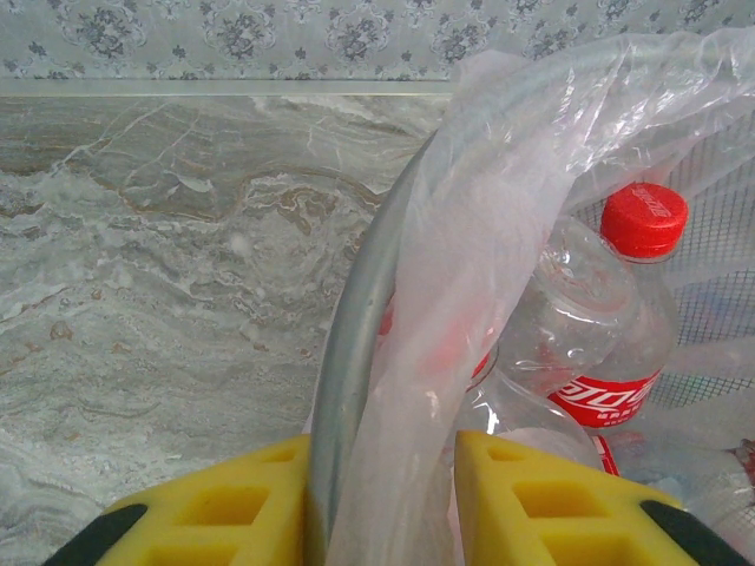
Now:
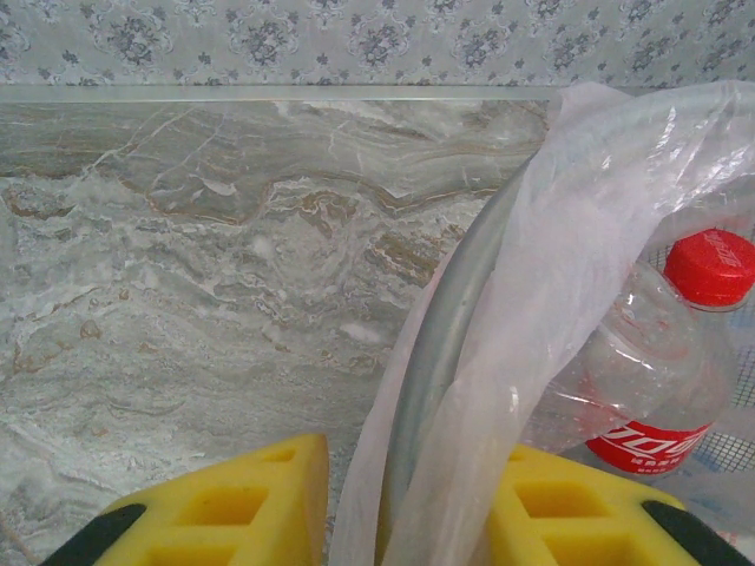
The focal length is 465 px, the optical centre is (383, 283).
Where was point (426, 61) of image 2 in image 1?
[406, 56]
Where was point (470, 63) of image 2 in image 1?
[449, 58]
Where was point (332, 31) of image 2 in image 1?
[309, 25]
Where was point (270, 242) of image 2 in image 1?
[248, 239]
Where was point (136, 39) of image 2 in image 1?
[106, 31]
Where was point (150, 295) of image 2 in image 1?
[124, 294]
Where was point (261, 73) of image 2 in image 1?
[238, 67]
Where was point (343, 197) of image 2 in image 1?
[322, 193]
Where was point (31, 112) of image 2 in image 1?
out of view
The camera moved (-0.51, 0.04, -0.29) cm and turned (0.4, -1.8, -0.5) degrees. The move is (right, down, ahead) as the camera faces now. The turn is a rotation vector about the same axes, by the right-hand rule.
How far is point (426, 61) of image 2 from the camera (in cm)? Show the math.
Match in image 1: (406, 56)
Lens distortion: small
Without the rotation = (406, 56) rotated by (-0.4, 1.8, 0.5) degrees = (423, 60)
Shift in x = 423 - 426 = -3 px, too small to triangulate
Depth by eye ≈ 50.8 cm
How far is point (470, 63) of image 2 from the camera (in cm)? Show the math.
Match in image 1: (449, 58)
Lens distortion: small
Without the rotation = (449, 58) rotated by (-0.4, 1.8, 0.5) degrees = (466, 62)
Shift in x = 466 - 470 = -4 px, too small to triangulate
Depth by eye ≈ 52.2 cm
